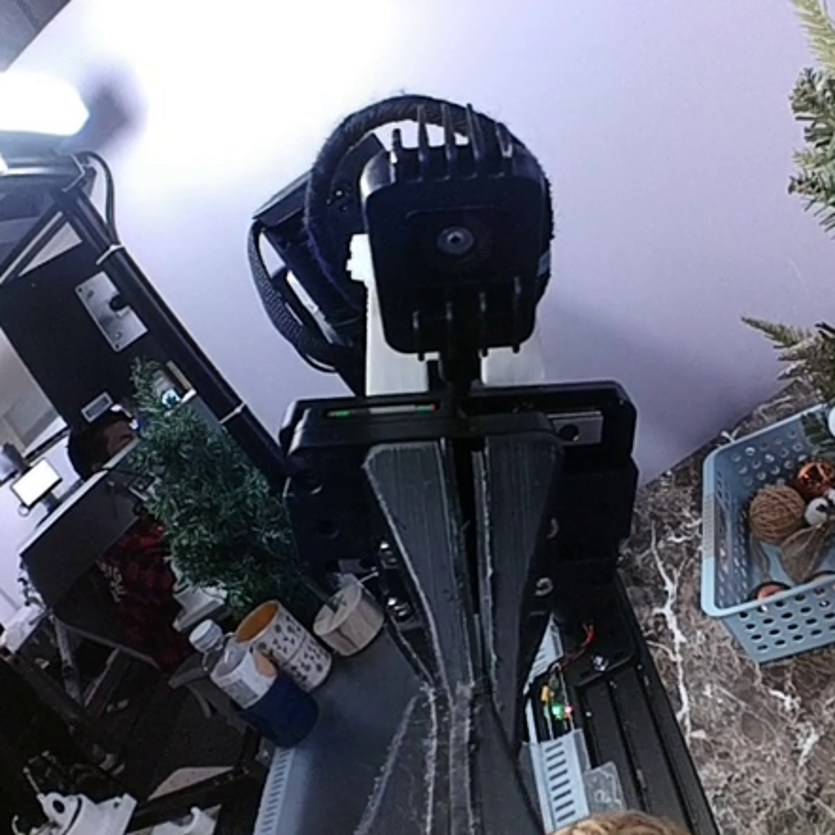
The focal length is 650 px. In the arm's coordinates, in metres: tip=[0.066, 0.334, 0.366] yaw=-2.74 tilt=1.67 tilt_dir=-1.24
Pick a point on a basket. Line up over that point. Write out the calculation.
Basket: at (801, 618)
Going straight down, the gripper lands: below the picture
Gap right in the picture ≈ 0.095 m
Gap up in the picture ≈ 0.257 m
Picture right, in the arm's axes = (cos(yaw), sin(yaw)) = (cos(-2.74), sin(-2.74)) = (-0.920, -0.391)
Picture up, in the arm's axes = (-sin(yaw), cos(yaw)) = (0.391, -0.920)
Move = gap right · picture right + gap up · picture up = 0.095 · (-0.920, -0.391) + 0.257 · (0.391, -0.920) = (0.013, -0.274) m
New position = tip + move = (0.066, 0.334) + (0.013, -0.274) = (0.079, 0.060) m
Length of the move = √(0.013² + (-0.274)²) = 0.274 m
Already lined up (within 0.02 m)? 0.274 ≥ 0.02, so no
